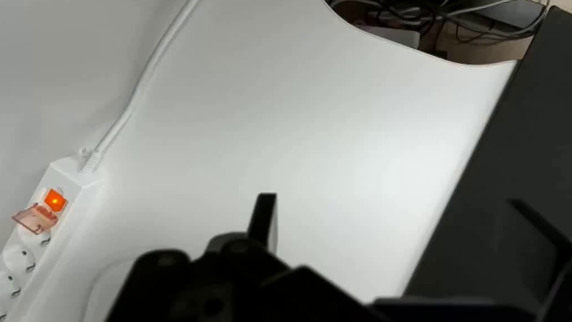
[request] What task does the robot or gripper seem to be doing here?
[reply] Possibly operating a power strip
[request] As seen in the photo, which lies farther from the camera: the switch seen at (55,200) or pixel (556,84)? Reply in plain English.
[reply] Probably the switch seen at (55,200).
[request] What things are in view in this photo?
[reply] Power strip, white cord, white surface, dark cables, dark panel, black gripper
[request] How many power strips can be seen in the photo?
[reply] There is one power strip.
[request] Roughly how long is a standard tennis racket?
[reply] About 69 cm (27 inches)
